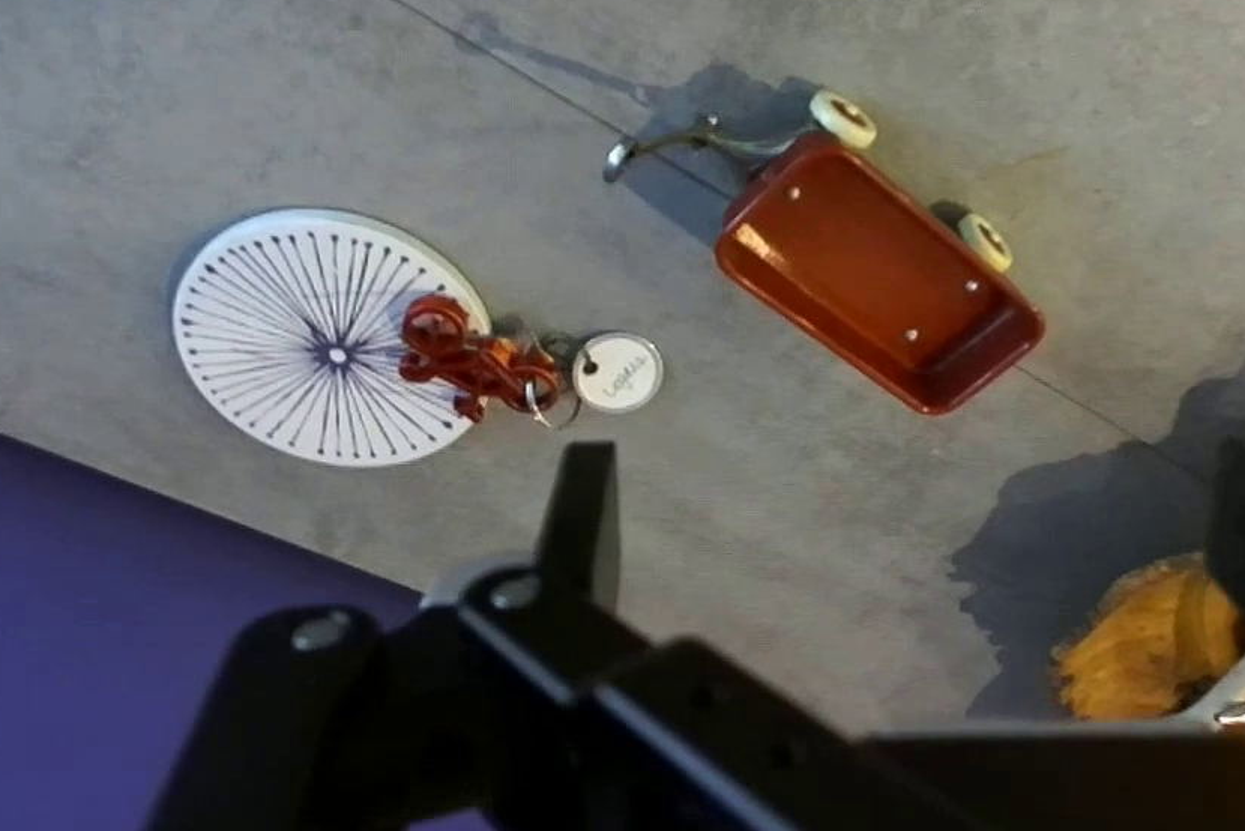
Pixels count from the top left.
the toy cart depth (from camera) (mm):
337
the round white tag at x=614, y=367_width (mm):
31
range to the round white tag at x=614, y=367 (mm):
380
